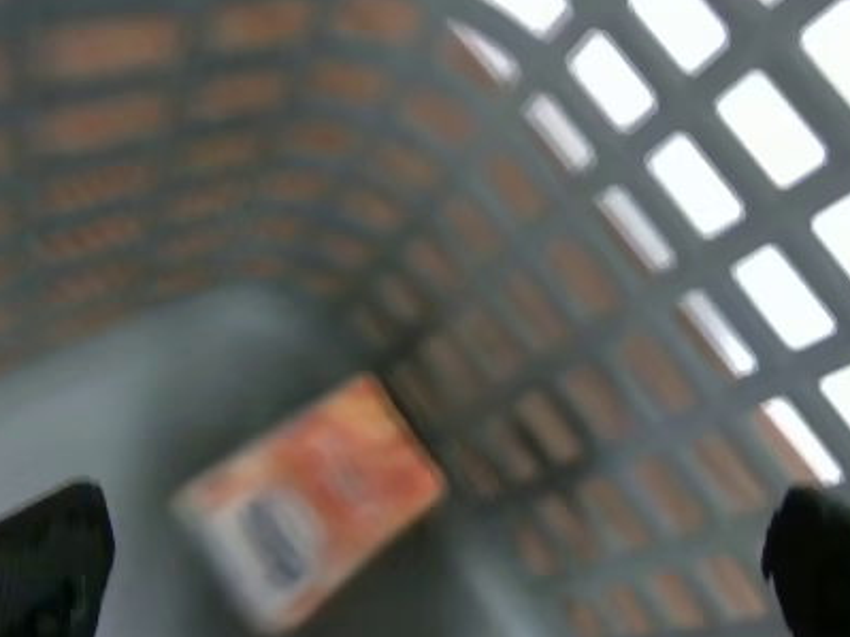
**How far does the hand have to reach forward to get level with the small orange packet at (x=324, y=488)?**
I'd say 0.105 m.

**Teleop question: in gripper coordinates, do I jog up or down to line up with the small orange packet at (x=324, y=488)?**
Move down.

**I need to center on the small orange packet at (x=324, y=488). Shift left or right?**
Left for the small orange packet at (x=324, y=488).

